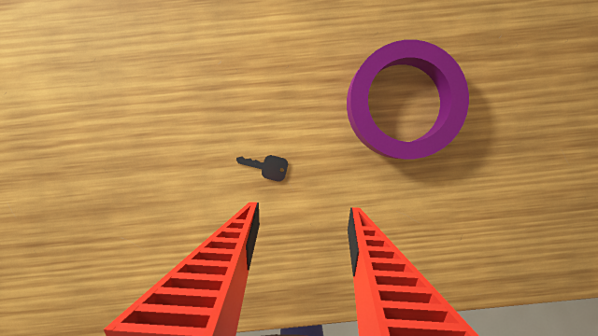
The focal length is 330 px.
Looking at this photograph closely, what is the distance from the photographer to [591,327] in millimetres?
1269

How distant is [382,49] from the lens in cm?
29.3

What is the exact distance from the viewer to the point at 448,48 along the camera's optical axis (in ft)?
1.041

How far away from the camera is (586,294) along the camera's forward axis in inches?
12.91

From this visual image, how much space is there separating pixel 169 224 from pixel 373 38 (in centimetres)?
27.0

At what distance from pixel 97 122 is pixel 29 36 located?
0.340 ft

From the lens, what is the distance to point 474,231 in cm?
32.5

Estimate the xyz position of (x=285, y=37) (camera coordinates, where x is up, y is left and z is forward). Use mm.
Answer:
(126, 13, 316)

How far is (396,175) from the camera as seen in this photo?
32.2 cm

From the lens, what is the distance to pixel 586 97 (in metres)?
0.320

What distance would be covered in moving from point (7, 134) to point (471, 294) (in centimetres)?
48.3

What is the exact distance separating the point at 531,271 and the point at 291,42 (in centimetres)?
32.9

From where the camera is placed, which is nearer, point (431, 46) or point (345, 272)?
point (431, 46)

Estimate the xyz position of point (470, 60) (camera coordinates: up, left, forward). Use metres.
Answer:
(0.105, -0.167, 0.318)

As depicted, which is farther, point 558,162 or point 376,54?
point 558,162

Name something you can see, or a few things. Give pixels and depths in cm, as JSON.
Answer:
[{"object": "key", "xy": [267, 166], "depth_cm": 31.7}]

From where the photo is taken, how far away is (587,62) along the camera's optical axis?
1.047 feet
